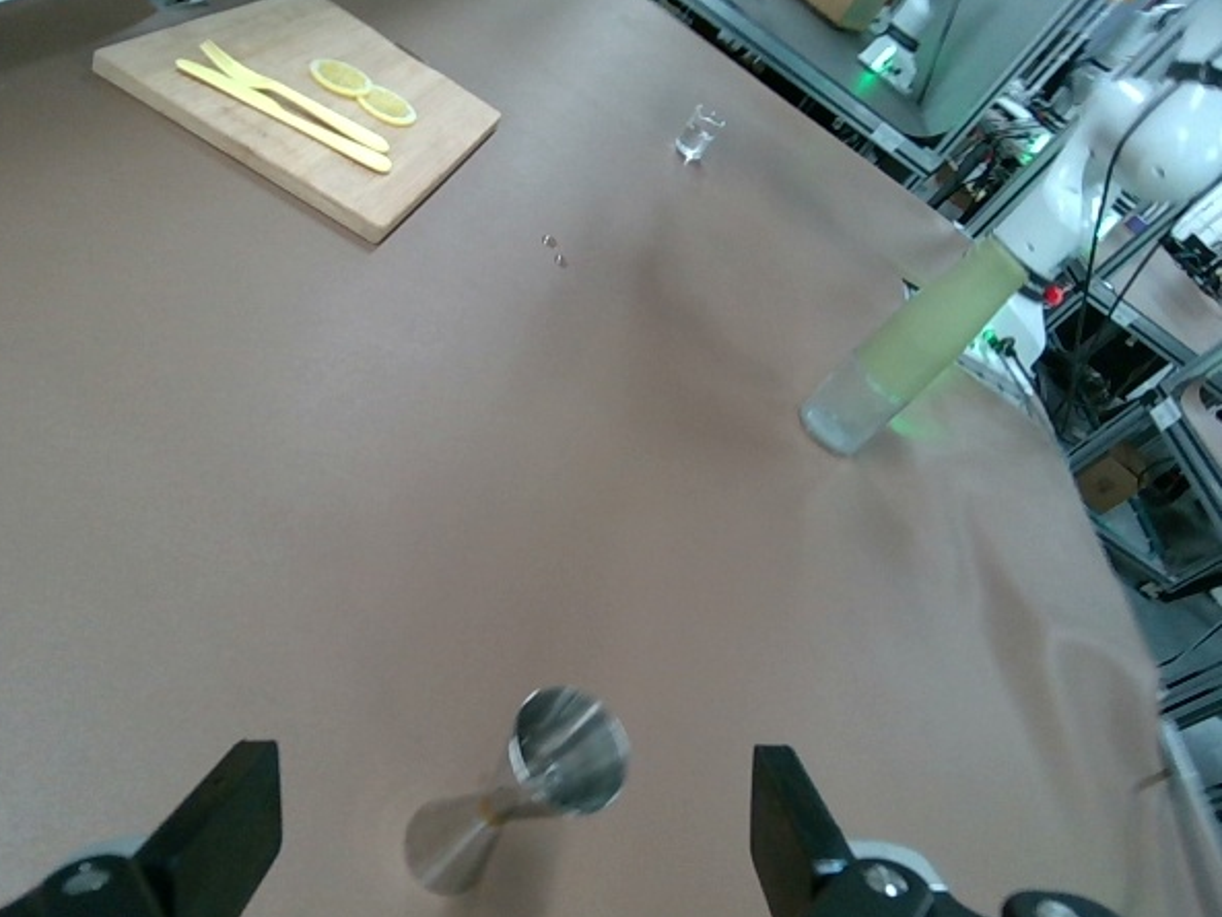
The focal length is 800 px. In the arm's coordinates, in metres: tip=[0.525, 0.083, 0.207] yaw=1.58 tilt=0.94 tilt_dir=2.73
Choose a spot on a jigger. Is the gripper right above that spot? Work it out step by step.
Jigger: pixel (520, 779)
Spot straight below the gripper: below the picture
Error right in the picture ≈ 0.051 m
Error up in the picture ≈ 0.041 m
Picture right, in the arm's axes = (cos(yaw), sin(yaw)) = (cos(1.58), sin(1.58)) = (-0.009, 1.000)
Picture up, in the arm's axes = (-sin(yaw), cos(yaw)) = (-1.000, -0.009)
Move = error right × picture right + error up × picture up = 0.051 × (-0.009, 1.000) + 0.041 × (-1.000, -0.009) = (-0.041, 0.051) m
New position = tip + move = (0.525, 0.083) + (-0.041, 0.051) = (0.484, 0.134) m
Length of the move = √((-0.041)² + 0.051²) = 0.065 m
Lined up (within 0.02 m)? 0.065 ≥ 0.02, so no
